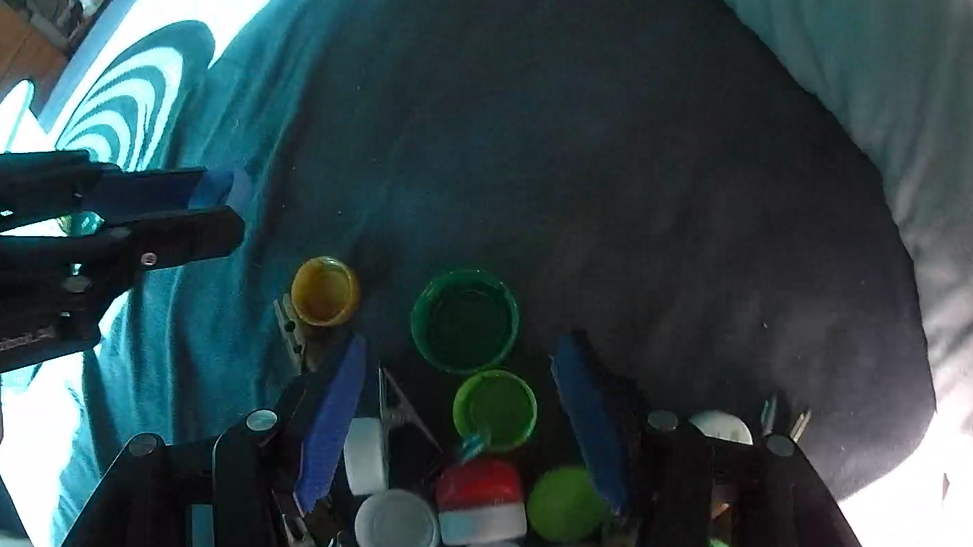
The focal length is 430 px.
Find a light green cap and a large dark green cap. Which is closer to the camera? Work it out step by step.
Light green cap: pixel (496, 406), depth ≈ 13.6 cm
Large dark green cap: pixel (463, 318), depth ≈ 16.0 cm
Compare the depths: 13.6 < 16.0
Closer to the camera: light green cap
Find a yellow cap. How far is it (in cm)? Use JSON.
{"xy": [323, 289], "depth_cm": 17.3}
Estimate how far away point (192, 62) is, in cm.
29.7
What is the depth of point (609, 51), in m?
0.189
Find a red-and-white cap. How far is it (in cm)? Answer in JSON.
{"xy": [481, 498], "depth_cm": 11.5}
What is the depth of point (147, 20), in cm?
39.9
